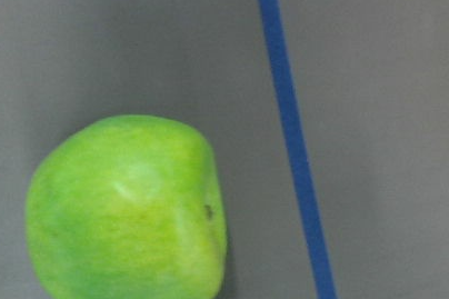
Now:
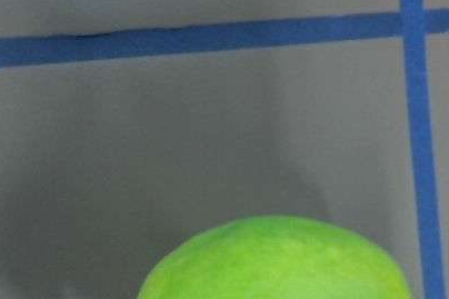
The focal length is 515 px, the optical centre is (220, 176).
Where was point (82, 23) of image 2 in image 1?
out of view
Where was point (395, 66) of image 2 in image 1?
out of view
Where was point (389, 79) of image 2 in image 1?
out of view
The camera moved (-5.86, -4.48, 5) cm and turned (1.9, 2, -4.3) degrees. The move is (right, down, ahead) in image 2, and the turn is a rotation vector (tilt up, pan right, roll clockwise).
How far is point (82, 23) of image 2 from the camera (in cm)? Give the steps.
Same point in image 1: out of view, so can't triangulate
Depth by eye: about 17.8 cm
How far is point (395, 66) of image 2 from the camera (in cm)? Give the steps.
Same point in image 1: out of view, so can't triangulate
Depth by eye: about 20.3 cm
